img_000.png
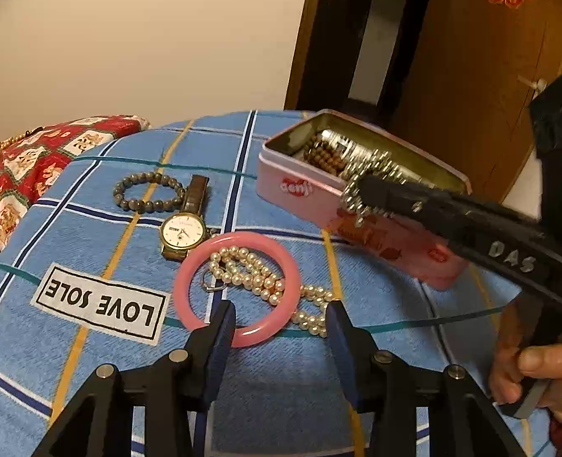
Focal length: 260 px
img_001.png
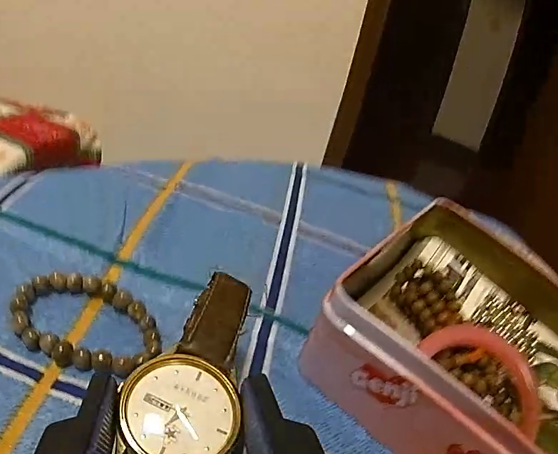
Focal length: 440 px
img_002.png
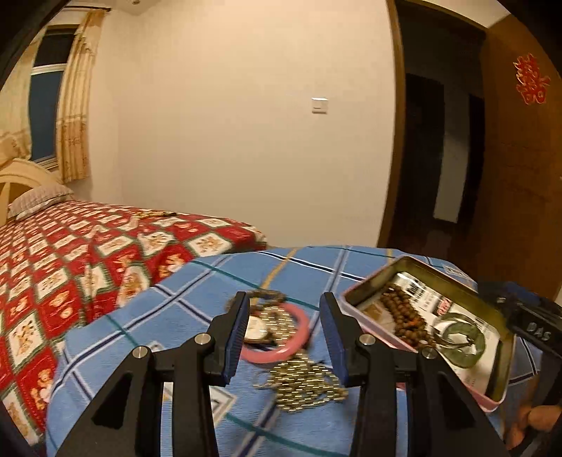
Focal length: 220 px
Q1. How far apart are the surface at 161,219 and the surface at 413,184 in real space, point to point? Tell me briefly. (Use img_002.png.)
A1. 2.800 m

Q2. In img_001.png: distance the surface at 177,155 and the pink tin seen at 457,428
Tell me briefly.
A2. Roughly 1.269 m.

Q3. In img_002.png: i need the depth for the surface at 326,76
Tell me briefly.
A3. I'd estimate 0.957 m.

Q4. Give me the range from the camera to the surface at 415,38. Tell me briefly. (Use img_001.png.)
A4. I'd say 2.561 m.

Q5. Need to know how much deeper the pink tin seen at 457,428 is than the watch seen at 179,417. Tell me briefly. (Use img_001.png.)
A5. The pink tin seen at 457,428 sits 0.039 m further back.

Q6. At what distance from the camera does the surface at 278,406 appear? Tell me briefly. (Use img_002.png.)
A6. Roughly 0.135 m.

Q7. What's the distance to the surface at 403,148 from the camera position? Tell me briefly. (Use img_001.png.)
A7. Depth: 2.913 m.

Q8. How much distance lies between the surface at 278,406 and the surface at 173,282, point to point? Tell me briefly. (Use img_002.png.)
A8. Roughly 0.197 m in a straight line.

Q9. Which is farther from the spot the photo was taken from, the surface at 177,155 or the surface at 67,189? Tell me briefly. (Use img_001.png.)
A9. the surface at 177,155

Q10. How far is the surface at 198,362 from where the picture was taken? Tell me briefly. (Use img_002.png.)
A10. Maybe 0.063 m.

